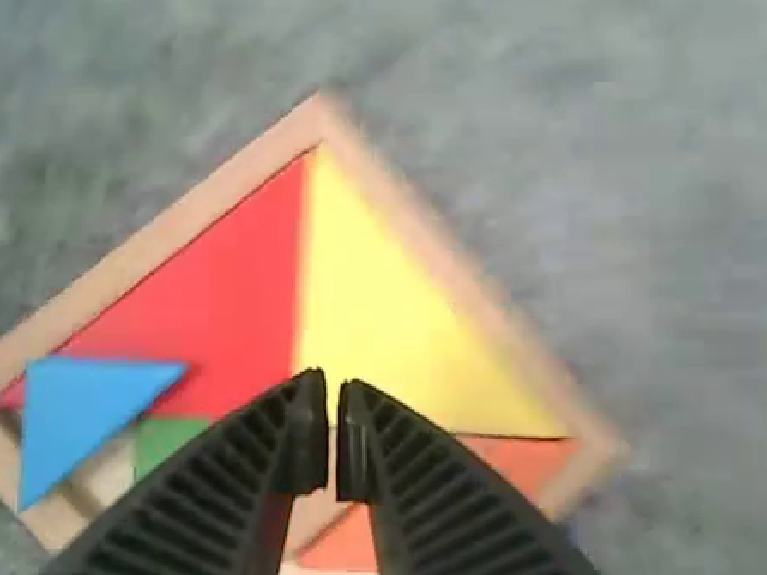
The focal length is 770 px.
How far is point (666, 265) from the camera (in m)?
0.22
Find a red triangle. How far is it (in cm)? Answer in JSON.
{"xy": [215, 309], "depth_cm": 19.0}
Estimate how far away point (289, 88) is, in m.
0.21
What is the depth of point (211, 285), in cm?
19.1
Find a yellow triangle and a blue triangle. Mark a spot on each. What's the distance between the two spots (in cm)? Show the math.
Yellow triangle: pixel (380, 325), depth ≈ 19.6 cm
Blue triangle: pixel (83, 399), depth ≈ 17.9 cm
Offset across the image ≈ 7.0 cm
Depth offset = 19.6 - 17.9 = 1.7 cm
Total distance = sqrt(offset across the image^2 + depth offset^2) = sqrt(7.0^2 + 1.7^2) = 7.2 cm
